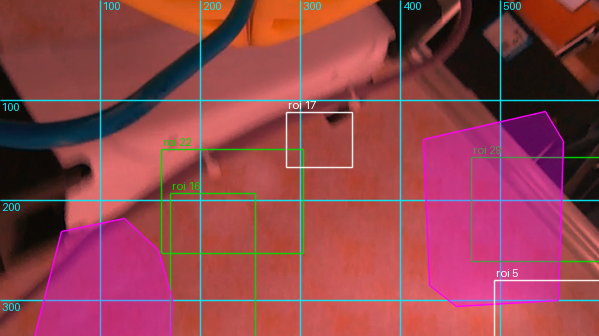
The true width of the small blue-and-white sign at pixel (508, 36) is 0.073 m.
